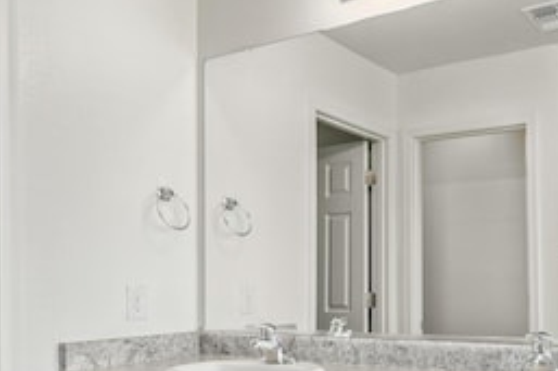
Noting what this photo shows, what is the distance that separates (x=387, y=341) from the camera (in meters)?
2.16

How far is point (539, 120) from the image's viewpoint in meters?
1.95

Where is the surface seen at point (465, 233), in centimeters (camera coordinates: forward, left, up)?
(206, -57, -14)

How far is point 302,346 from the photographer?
2.38 meters

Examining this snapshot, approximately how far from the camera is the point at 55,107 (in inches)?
90.0

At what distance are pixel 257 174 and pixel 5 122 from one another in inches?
32.9

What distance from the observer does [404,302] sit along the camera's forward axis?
7.13 ft

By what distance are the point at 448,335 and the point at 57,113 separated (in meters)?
1.36

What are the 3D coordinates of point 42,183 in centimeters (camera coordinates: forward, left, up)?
(222, 68, -1)

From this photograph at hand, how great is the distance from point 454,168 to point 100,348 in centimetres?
125

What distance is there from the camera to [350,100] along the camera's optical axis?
2.38 meters

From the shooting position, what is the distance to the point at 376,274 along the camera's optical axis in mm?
2279

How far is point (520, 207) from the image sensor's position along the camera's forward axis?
6.38ft

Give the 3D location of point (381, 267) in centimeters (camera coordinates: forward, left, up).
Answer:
(227, -34, -27)

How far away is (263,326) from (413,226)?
2.04ft

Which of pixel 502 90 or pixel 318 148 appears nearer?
pixel 502 90

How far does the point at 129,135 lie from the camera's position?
249cm

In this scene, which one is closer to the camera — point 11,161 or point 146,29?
point 11,161

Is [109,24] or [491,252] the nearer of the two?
[491,252]

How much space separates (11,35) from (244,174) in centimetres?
85

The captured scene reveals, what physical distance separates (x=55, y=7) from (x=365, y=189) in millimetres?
1090
